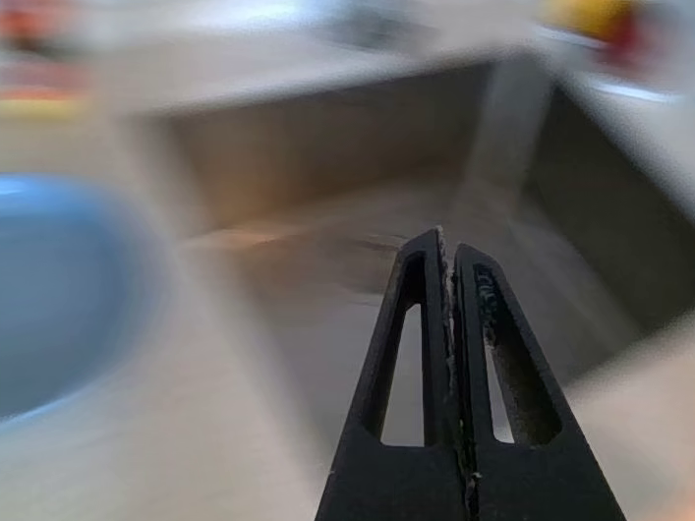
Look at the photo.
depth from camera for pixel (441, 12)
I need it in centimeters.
82.3 cm
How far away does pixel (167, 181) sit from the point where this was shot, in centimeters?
55.9 cm
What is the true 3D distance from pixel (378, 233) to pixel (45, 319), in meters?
0.476 m
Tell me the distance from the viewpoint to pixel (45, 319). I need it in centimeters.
45.0 cm
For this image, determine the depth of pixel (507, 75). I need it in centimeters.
81.9 cm
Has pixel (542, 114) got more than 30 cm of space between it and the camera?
Yes
